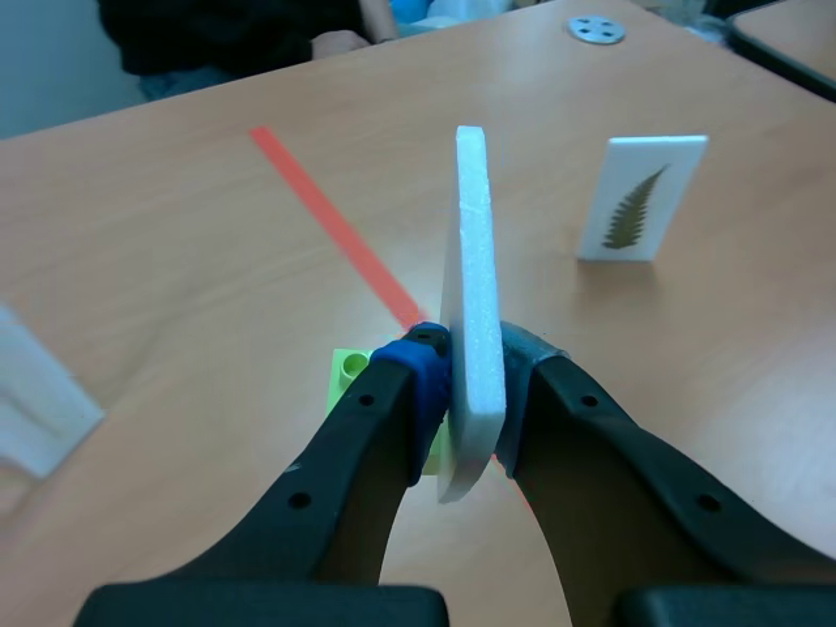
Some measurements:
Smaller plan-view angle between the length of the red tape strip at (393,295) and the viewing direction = 38 deg
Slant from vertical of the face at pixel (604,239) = 11 deg
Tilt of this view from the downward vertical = 37 deg
